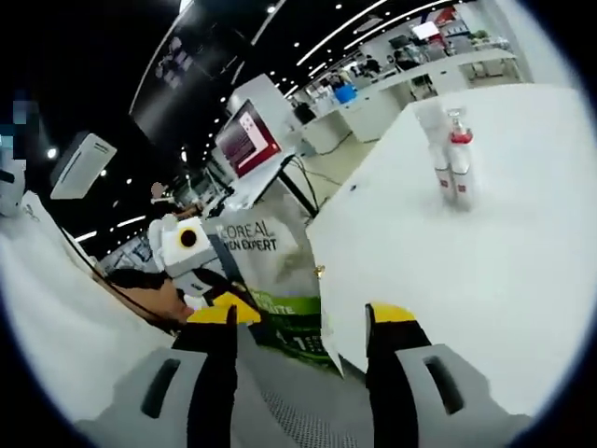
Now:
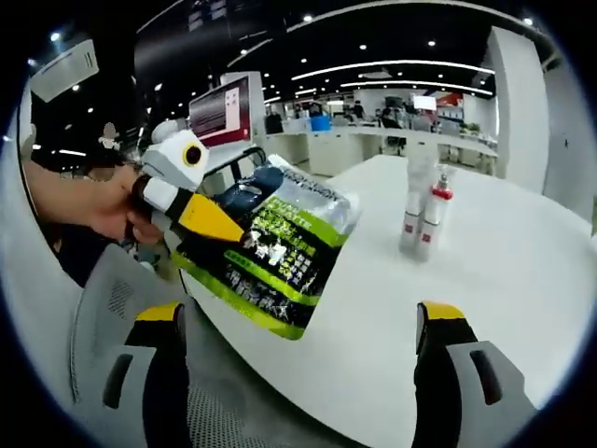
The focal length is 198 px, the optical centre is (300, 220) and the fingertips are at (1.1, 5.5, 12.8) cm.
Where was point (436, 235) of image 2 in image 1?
[470, 182]
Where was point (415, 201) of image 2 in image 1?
[440, 155]
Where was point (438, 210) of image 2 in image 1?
[463, 157]
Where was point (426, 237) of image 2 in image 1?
[461, 187]
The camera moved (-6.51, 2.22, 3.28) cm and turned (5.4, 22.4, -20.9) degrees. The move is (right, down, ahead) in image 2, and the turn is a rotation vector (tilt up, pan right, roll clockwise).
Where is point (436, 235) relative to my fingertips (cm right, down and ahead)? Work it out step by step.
Same point in image 1: (470, 182)
Lens distortion: too large to triangulate
Estimated depth ≈ 28.0 cm
Right of the camera ≈ 23.2 cm
Down from the camera ≈ 2.6 cm
From the fingertips = (right, down, depth) − fingertips = (23.2, 2.6, 28.0) − (1.1, 5.5, 12.8) = (22.1, -2.9, 15.2) cm
Between the fingers? no
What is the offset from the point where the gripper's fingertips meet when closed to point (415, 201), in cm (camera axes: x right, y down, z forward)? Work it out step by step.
Same point in image 1: (440, 155)
Lens distortion: too large to triangulate
Estimated depth ≈ 29.8 cm
Right of the camera ≈ 19.8 cm
Down from the camera ≈ -3.3 cm
From the fingertips = (right, down, depth) − fingertips = (19.8, -3.3, 29.8) − (1.1, 5.5, 12.8) = (18.7, -8.8, 17.0) cm
Between the fingers? no
